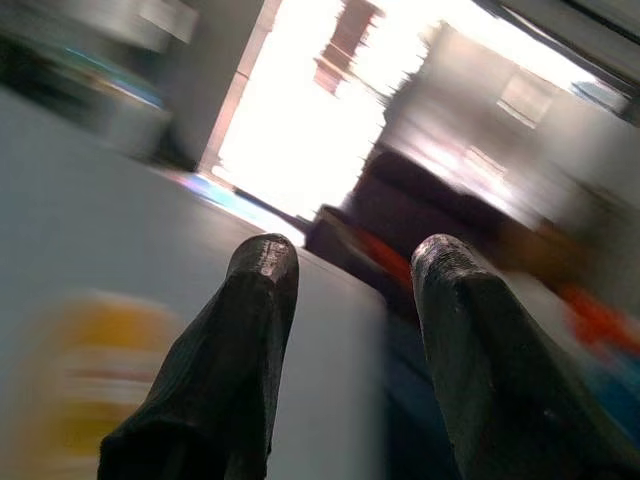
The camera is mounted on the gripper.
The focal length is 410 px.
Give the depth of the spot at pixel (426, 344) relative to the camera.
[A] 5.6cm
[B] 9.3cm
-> [B] 9.3cm
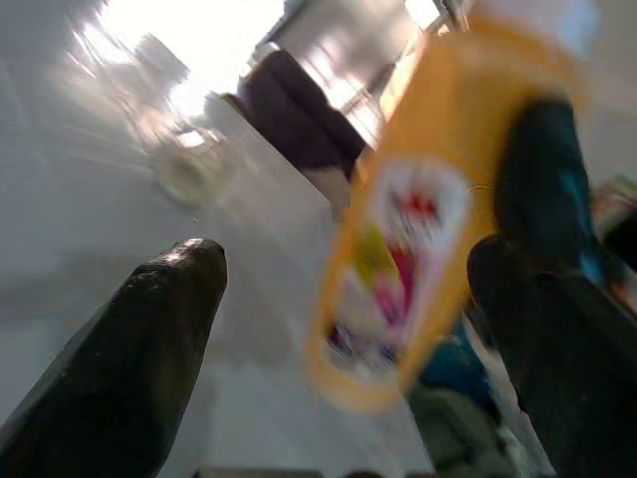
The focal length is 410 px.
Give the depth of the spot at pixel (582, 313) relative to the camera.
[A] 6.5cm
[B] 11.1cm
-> [A] 6.5cm
